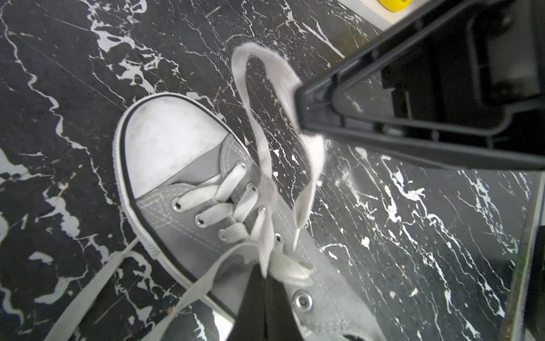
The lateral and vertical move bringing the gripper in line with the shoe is 4 centimeters left and 2 centimeters up.
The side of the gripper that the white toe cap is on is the left.
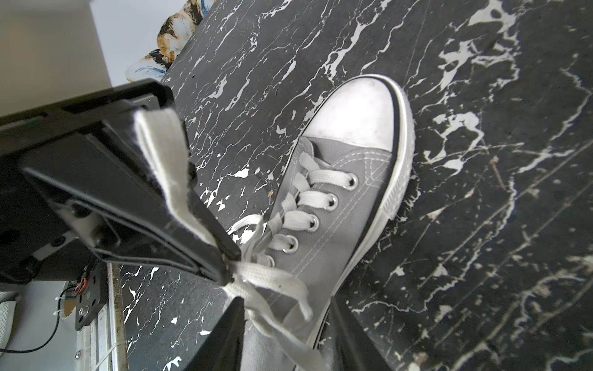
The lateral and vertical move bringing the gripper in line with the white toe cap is 4 centimeters right and 6 centimeters up.
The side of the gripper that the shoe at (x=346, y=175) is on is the right.
